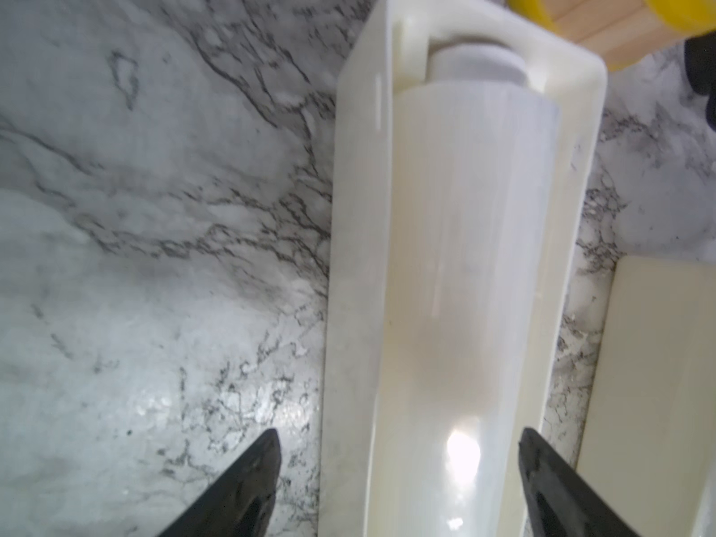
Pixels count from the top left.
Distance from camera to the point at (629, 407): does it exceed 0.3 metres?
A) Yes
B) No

B

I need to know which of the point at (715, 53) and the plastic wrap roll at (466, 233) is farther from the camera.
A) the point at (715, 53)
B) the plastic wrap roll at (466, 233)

A

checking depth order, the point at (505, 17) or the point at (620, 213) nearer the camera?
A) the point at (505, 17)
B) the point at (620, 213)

A

